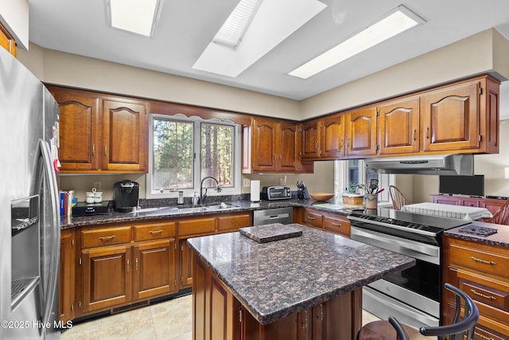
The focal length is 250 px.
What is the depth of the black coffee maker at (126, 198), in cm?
265.4
